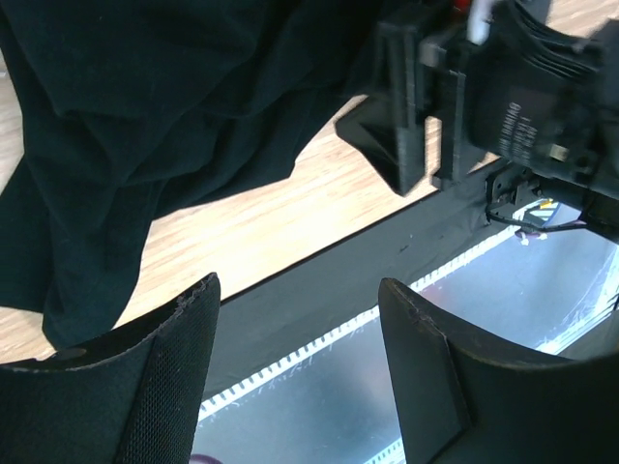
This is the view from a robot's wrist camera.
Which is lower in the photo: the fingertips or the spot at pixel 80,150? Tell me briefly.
The fingertips are lower in the photo.
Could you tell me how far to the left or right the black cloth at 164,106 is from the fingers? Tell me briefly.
From here, 6.4 centimetres to the left.
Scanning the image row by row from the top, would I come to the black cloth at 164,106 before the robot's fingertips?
Yes.
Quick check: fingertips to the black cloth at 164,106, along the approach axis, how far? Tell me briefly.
Approximately 7.9 centimetres.
